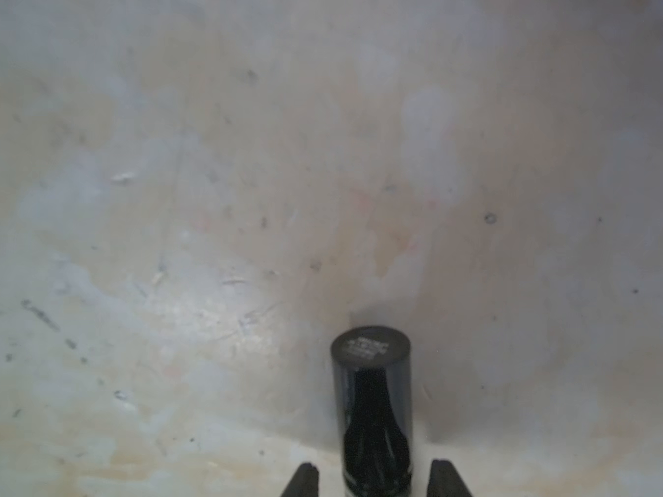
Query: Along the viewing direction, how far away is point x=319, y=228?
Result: ~3.3 inches
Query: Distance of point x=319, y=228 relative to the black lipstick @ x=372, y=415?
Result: ~1.7 inches
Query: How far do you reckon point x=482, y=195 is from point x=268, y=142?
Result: ~2.1 inches
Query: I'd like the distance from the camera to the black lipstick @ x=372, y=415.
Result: ~2.9 inches
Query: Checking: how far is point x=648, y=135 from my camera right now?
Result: ~2.8 inches
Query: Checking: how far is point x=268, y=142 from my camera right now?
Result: ~3.2 inches
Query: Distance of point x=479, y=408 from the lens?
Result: ~3.7 inches
